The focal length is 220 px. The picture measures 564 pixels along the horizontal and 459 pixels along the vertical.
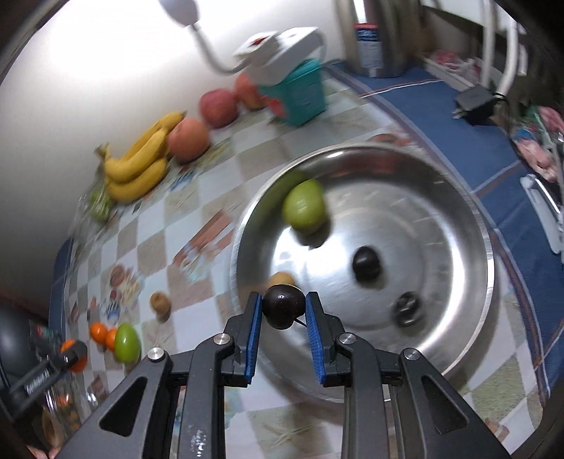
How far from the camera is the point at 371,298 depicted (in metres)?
0.166

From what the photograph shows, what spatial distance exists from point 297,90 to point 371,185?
151 millimetres

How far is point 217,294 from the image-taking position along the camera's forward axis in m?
0.211

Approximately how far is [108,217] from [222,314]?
38.6 cm

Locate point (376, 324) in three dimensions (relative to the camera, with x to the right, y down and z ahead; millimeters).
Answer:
(78, 67, 156)

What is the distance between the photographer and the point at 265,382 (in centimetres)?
16.3

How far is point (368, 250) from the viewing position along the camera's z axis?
0.161 m

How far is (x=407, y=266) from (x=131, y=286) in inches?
13.67

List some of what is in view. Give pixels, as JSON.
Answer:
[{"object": "metal tray", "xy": [468, 211]}]

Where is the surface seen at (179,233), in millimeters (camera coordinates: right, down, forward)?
(-132, -12, 262)

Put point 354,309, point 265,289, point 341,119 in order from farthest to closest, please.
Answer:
point 341,119 → point 265,289 → point 354,309

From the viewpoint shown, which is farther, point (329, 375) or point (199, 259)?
point (199, 259)

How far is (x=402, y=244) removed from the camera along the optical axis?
0.173 meters

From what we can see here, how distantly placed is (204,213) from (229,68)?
6.92 inches

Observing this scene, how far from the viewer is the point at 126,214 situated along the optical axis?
33.4 centimetres

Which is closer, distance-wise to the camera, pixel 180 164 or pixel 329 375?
pixel 329 375

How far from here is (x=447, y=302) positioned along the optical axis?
0.138 m

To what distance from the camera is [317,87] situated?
0.233m
